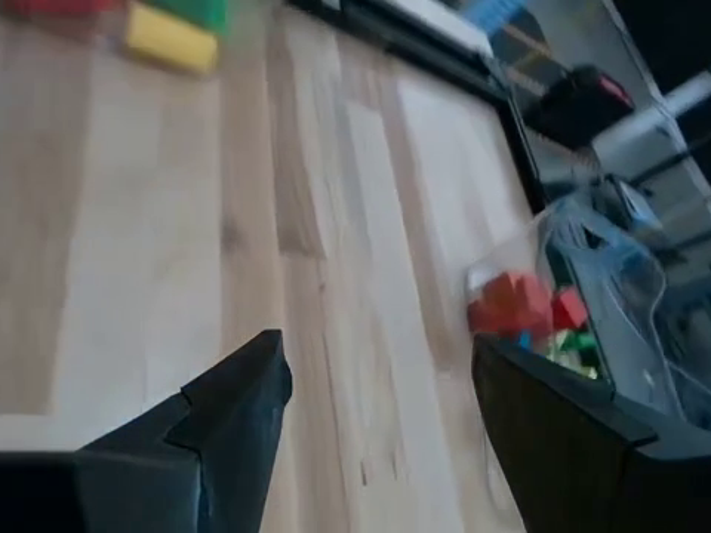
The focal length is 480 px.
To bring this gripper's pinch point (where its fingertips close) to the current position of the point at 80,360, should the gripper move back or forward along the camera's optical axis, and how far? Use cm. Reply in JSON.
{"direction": "forward", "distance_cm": 12.9}

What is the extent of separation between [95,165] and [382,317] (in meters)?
0.23

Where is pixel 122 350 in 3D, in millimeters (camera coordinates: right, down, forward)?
(-125, 45, 253)

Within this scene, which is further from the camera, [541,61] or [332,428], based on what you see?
[541,61]

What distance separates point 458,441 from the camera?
0.37 meters

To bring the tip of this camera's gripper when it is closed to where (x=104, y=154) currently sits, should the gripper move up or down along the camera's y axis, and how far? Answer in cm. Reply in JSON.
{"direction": "up", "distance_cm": 8.9}

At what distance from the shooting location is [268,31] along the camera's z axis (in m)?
0.45

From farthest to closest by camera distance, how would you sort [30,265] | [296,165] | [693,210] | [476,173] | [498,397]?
[693,210] → [476,173] → [296,165] → [30,265] → [498,397]

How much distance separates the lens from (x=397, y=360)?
368mm

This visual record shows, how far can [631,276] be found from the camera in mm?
517

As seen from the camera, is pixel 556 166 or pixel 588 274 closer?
pixel 588 274

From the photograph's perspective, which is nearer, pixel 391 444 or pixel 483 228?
pixel 391 444

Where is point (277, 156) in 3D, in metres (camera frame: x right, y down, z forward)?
(-0.063, -0.089, 0.388)

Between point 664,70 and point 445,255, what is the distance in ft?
16.64

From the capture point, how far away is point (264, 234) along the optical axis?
0.34 metres

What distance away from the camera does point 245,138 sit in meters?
0.37

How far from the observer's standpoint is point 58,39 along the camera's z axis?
12.26 inches

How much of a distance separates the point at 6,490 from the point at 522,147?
674 mm

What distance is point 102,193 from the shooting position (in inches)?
11.18

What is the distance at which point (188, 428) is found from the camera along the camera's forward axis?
0.06 meters

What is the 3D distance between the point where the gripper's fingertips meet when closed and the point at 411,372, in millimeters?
271

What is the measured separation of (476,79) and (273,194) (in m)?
0.41

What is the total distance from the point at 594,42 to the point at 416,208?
4.99 m

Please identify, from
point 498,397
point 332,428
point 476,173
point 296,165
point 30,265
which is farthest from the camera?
point 476,173

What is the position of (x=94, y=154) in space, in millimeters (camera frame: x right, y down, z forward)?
(-161, -69, 291)

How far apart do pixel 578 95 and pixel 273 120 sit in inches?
113.89

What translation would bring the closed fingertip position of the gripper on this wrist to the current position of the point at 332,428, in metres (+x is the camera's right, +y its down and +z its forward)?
(-0.021, 0.085, 0.200)
